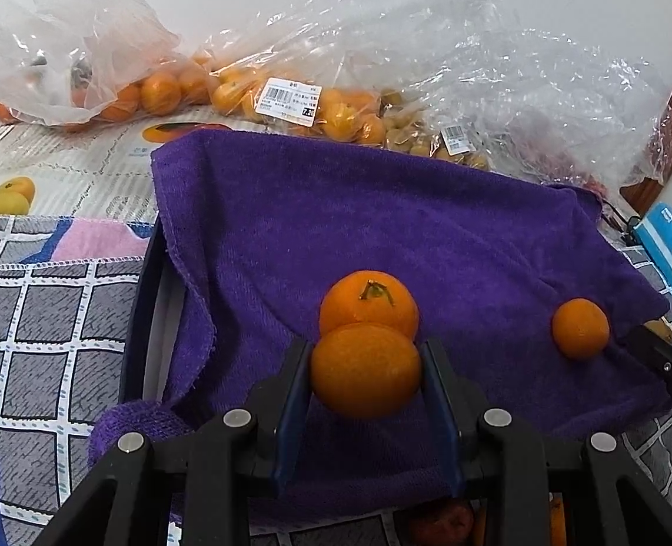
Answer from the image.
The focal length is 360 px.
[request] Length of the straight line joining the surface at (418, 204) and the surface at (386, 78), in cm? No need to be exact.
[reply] About 14 cm apart.
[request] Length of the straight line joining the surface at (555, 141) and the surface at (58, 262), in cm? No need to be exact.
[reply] About 41 cm apart.
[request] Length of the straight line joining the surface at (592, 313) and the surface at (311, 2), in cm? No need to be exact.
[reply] About 33 cm apart.
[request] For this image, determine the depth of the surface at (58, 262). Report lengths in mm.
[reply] Around 154 mm.
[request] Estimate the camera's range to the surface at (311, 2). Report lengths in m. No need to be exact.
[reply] 0.25 m, roughly.
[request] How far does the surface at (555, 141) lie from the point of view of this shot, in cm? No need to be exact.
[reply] That's 29 cm.
